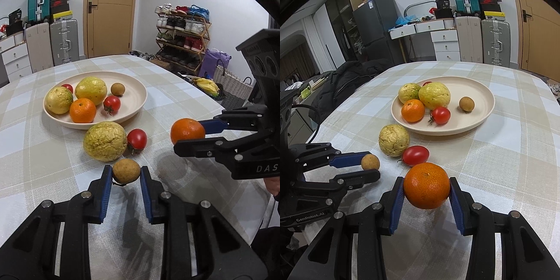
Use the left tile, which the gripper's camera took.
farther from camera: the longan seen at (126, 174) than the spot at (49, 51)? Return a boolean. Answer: False
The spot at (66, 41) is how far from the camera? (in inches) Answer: It's roughly 45.0 inches from the lens.
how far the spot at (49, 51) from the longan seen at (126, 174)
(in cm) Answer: Around 199.5 centimeters.
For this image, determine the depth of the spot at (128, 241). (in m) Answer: About 0.120 meters from the camera.
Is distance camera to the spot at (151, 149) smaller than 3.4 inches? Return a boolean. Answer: False
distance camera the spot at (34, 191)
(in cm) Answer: Its depth is about 13.2 centimeters.
